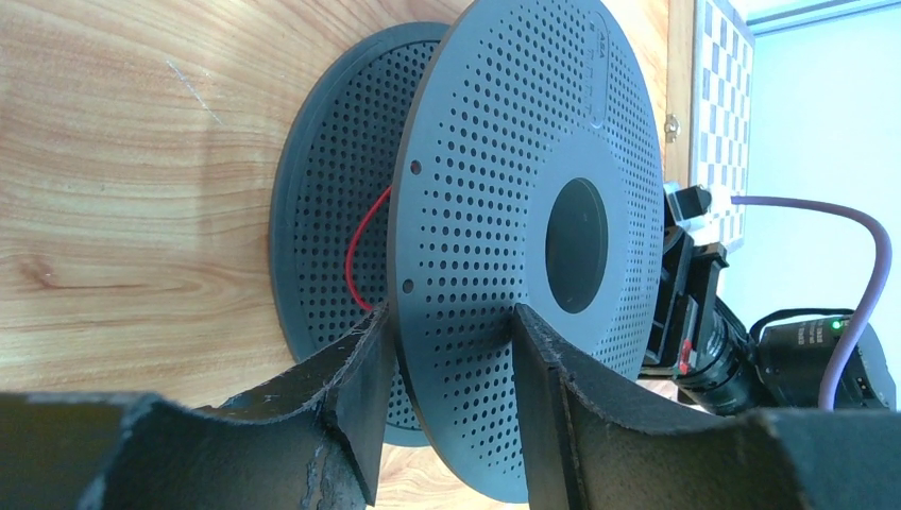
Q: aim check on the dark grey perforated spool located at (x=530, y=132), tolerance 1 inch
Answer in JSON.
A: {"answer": false}
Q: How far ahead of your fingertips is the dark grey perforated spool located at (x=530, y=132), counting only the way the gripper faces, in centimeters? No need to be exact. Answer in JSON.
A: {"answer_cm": 5}
